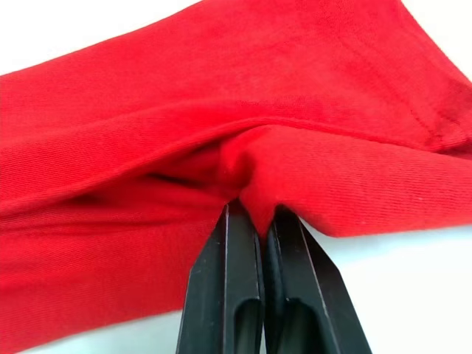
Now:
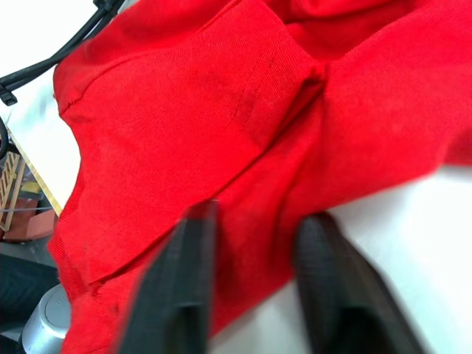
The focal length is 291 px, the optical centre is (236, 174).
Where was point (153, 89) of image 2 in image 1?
out of view
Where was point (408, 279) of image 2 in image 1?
out of view
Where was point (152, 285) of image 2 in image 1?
on the gripper
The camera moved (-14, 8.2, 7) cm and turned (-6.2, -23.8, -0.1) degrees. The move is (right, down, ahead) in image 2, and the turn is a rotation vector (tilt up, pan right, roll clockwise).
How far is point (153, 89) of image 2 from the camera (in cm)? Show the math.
Same point in image 1: out of view, so can't triangulate
Estimated depth ≈ 11.9 cm
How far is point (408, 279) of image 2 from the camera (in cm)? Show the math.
Same point in image 1: out of view, so can't triangulate
Estimated depth ≈ 8.3 cm
